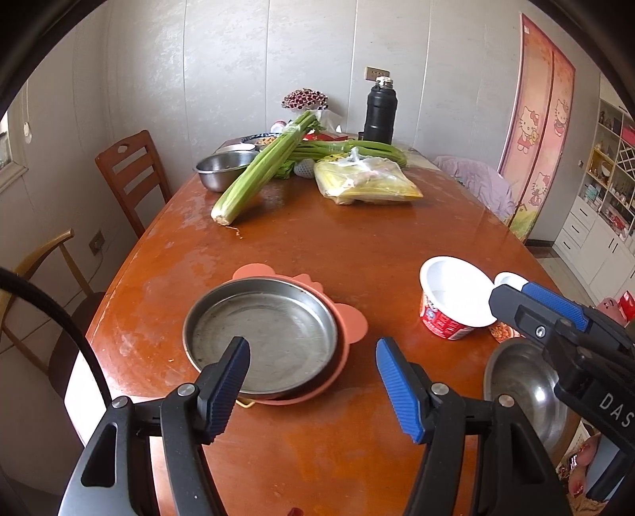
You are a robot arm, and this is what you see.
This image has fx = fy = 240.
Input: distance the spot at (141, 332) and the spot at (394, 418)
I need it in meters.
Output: 0.295
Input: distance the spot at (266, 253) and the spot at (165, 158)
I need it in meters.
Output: 1.111
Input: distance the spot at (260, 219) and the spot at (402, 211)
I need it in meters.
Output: 0.284
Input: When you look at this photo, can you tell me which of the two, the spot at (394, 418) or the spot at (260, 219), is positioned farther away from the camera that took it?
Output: spot at (260, 219)
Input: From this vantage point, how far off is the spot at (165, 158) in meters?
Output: 0.982
